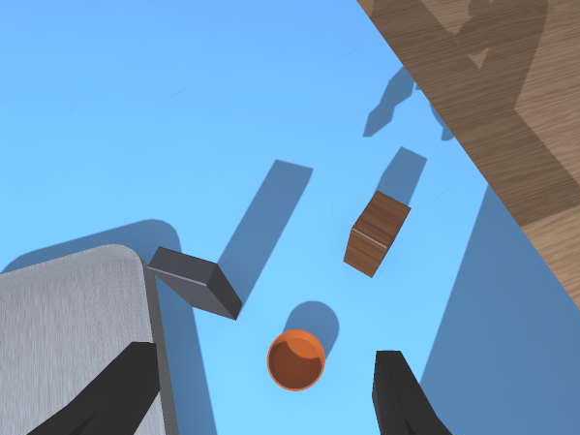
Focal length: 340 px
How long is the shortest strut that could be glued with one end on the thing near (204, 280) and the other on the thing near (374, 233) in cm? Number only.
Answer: 8.4
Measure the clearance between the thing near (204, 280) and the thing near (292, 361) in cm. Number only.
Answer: 3.4
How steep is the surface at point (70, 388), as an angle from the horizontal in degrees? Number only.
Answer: 0
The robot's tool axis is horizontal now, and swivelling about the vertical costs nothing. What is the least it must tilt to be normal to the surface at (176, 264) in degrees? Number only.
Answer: 90
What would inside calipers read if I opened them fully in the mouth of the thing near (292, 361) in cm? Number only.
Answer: 3.6
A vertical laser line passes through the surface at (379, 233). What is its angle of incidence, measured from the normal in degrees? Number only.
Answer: 0
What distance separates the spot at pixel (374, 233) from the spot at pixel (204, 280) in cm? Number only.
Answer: 10.8
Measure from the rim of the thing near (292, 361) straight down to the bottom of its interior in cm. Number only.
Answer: 1.5
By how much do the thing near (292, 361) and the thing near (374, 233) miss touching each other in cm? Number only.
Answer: 6.3
